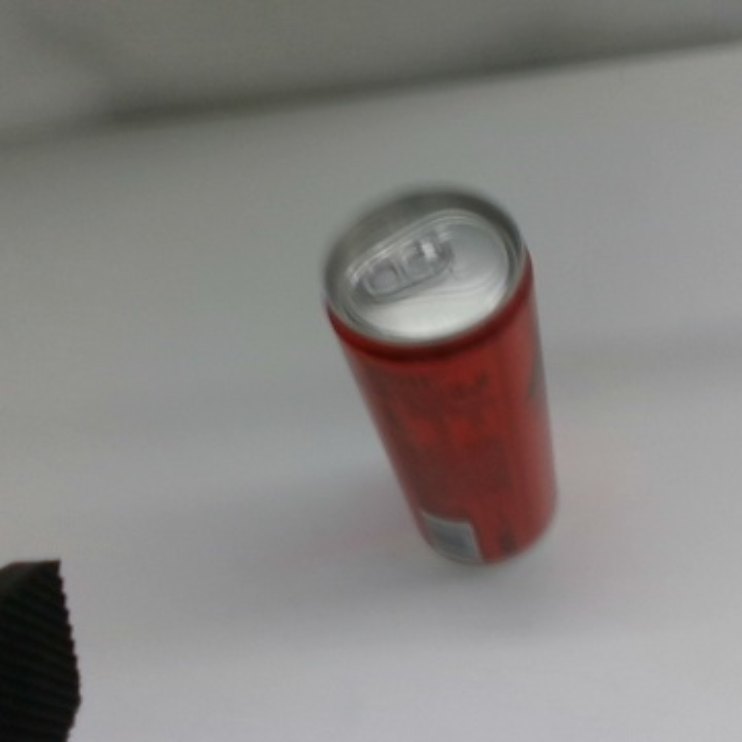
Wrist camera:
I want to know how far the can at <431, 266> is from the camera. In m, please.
About 0.241 meters.

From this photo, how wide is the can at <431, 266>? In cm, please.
About 5.1 centimeters.

